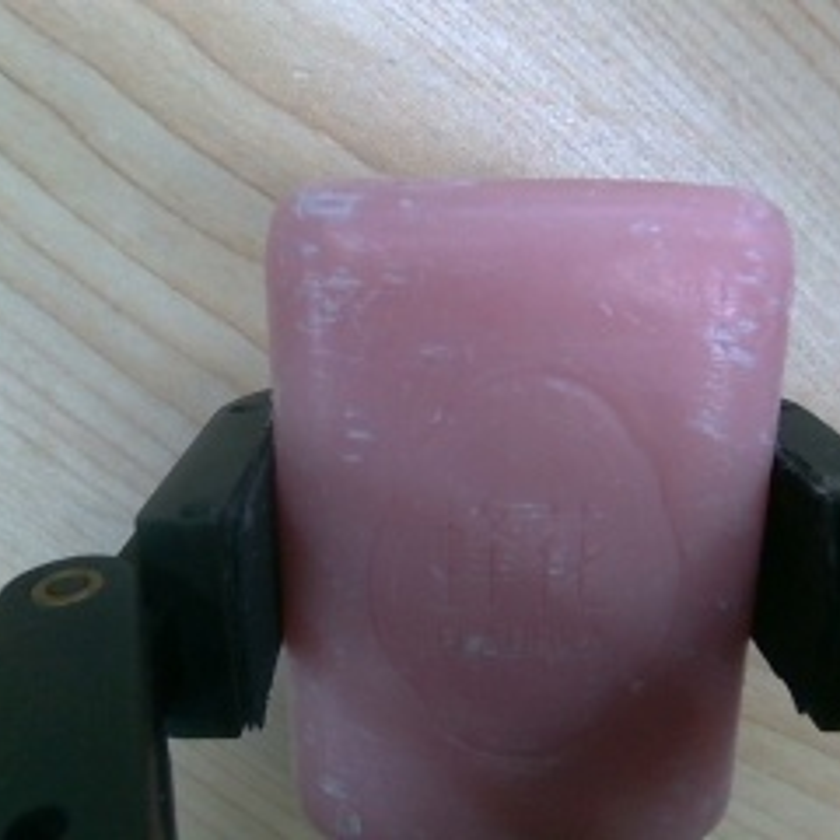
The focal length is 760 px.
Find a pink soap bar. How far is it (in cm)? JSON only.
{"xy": [530, 327], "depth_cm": 6.9}
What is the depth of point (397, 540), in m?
0.075
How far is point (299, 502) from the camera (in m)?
0.078
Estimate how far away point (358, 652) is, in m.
0.079
